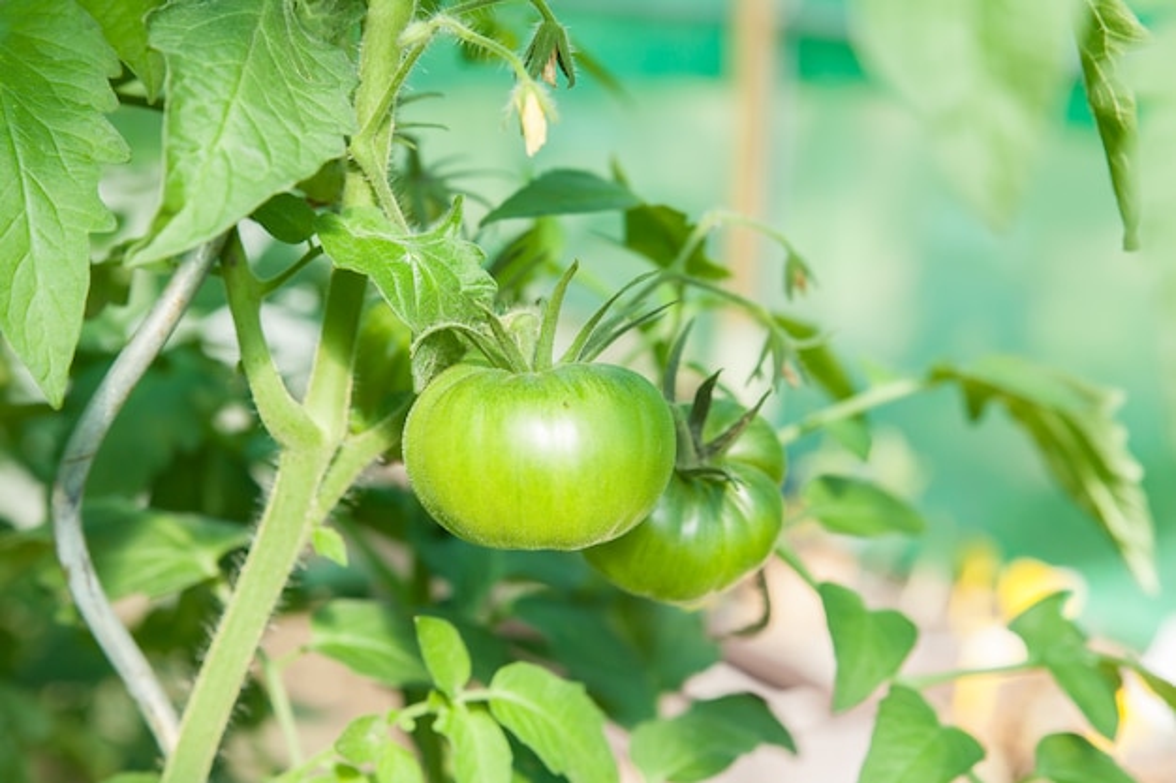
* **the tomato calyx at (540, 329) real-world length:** 2.6 in
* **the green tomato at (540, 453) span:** 2.6 in
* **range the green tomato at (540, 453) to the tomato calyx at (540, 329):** 1.9 in
